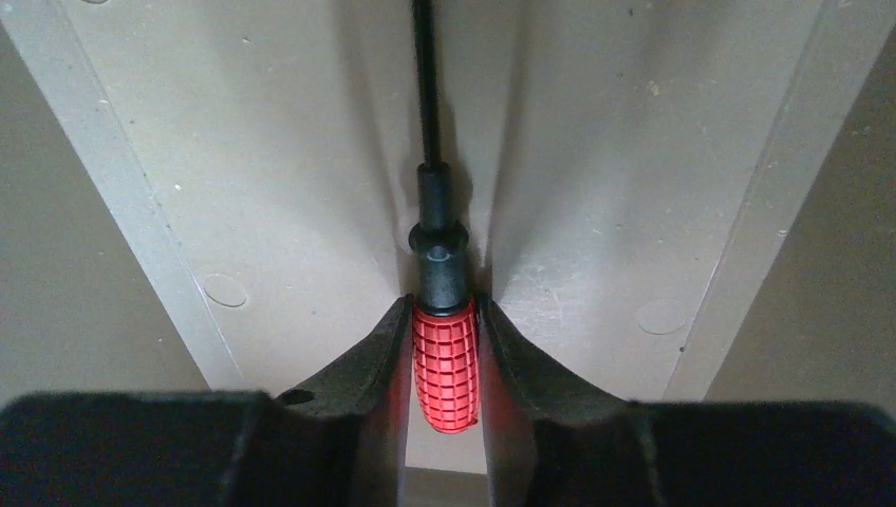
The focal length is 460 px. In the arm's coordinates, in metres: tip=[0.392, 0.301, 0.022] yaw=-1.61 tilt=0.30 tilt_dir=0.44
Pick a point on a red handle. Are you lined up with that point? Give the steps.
Red handle: at (446, 359)
Where the gripper would land: (445, 303)
Error right in the picture ≈ 0.002 m
Error up in the picture ≈ -0.007 m
Picture right, in the arm's axes = (cos(yaw), sin(yaw)) = (cos(-1.61), sin(-1.61)) = (-0.039, -0.999)
Picture up, in the arm's axes = (-sin(yaw), cos(yaw)) = (0.999, -0.039)
Move = error right × picture right + error up × picture up = 0.002 × (-0.039, -0.999) + (-0.007) × (0.999, -0.039) = (-0.007, -0.002) m
Goal = tip + move = (0.392, 0.301) + (-0.007, -0.002) = (0.385, 0.299) m
Distance to move = √((-0.007)² + (-0.002)²) = 0.007 m
Lined up (within 0.02 m)? 0.007 < 0.02, so yes
